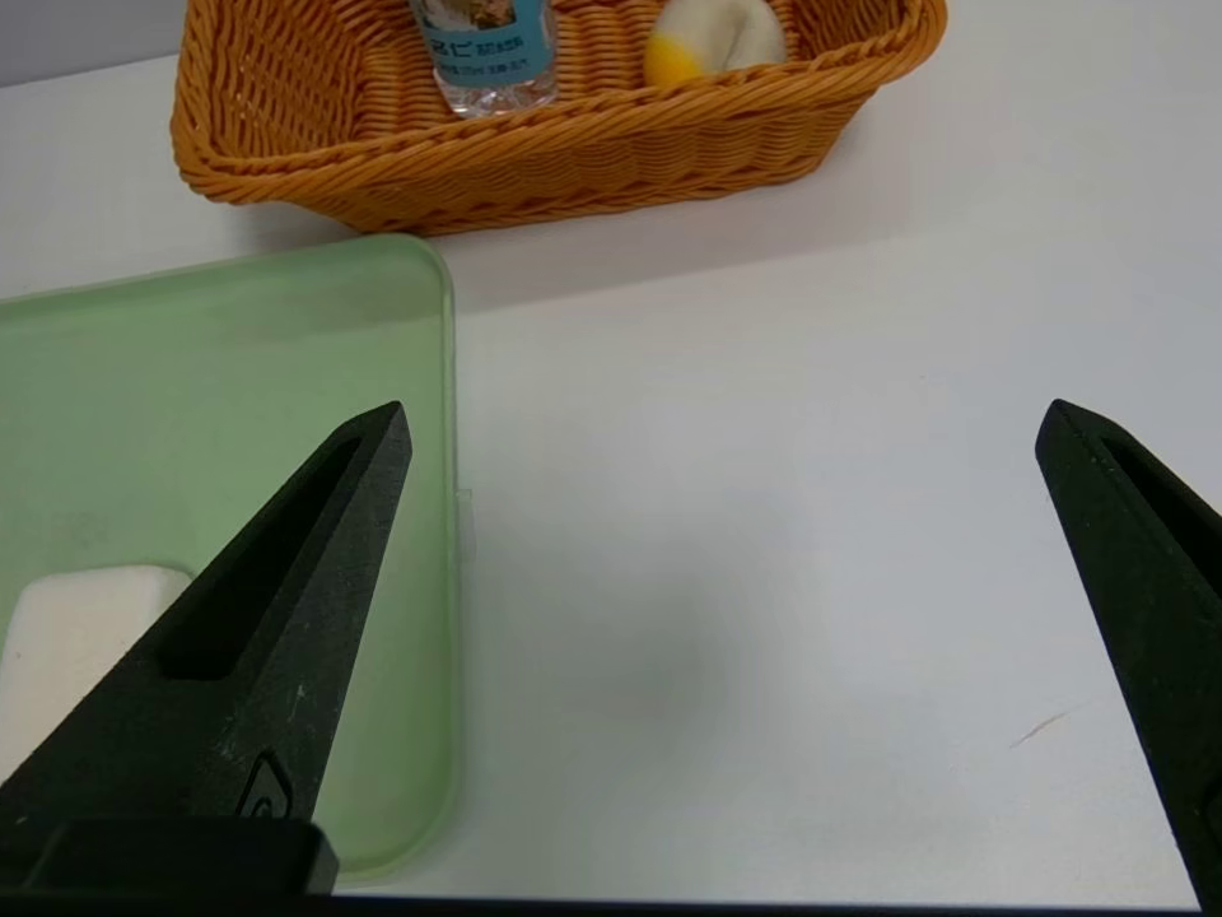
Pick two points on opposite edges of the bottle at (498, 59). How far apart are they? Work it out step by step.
Actual span ≈ 5.5 cm
Edges: (432, 59), (554, 59)
Span in pixels = 554 − 432 = 122 px
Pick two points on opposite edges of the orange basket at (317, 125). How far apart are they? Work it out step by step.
Actual span ≈ 26.5 cm
Edges: (172, 117), (849, 117)
Span in pixels = 849 − 172 = 677 px
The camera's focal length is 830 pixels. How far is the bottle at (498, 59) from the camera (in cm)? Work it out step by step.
Distance from the camera = focal length × actual span / span in pixels = 830 × 5.5 / 122 = 37.4 cm
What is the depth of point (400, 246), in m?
0.38
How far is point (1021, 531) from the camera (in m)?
0.31
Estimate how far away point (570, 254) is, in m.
0.38
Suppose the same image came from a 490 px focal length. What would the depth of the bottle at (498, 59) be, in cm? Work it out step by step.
Distance from the camera = focal length × actual span / span in pixels = 490 × 5.5 / 122 = 22.1 cm
